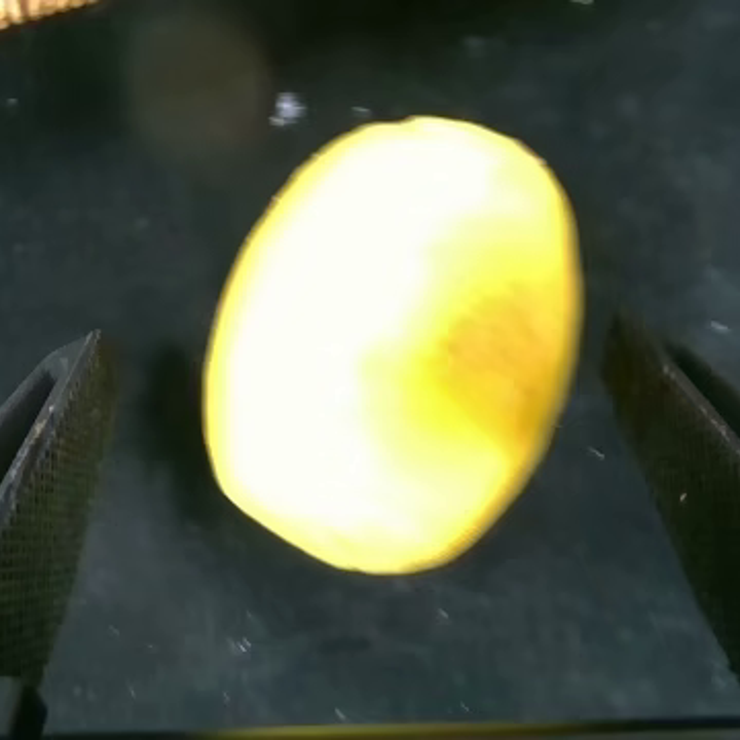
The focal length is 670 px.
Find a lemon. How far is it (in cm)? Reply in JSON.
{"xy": [387, 377], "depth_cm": 8.9}
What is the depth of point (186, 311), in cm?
14.7
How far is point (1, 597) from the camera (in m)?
0.09
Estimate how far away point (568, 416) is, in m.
0.16
